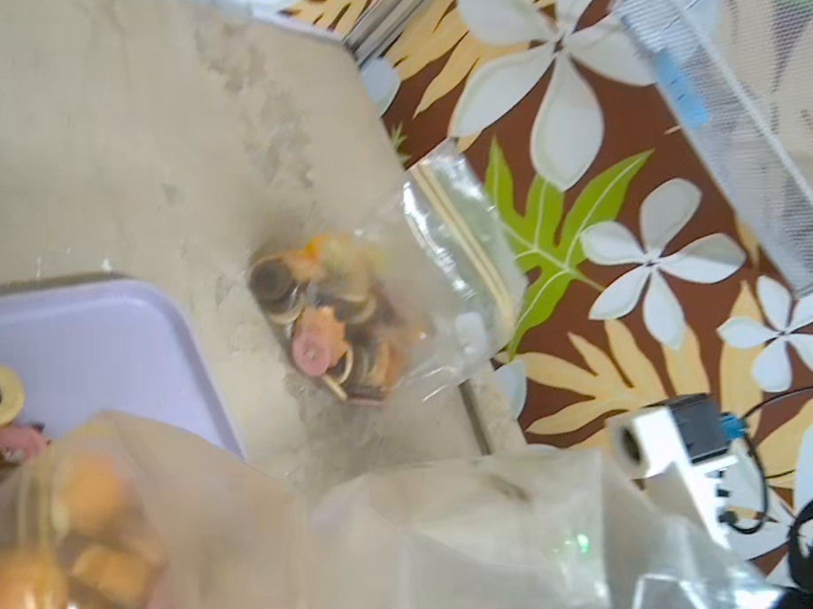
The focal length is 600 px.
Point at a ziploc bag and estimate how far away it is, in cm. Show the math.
Location: (390, 305)
Endpoints: (287, 354), (505, 232)
Span in pixels = √((505 - 287)² + (354 - 232)²) = 250 px
True span ≈ 17.1 cm
Depth = focal length × true span / span in pixels = 600 × 17.1 / 250 = 41.0 cm
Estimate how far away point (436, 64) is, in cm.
71.1
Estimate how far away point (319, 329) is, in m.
0.425
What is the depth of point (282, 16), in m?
0.646
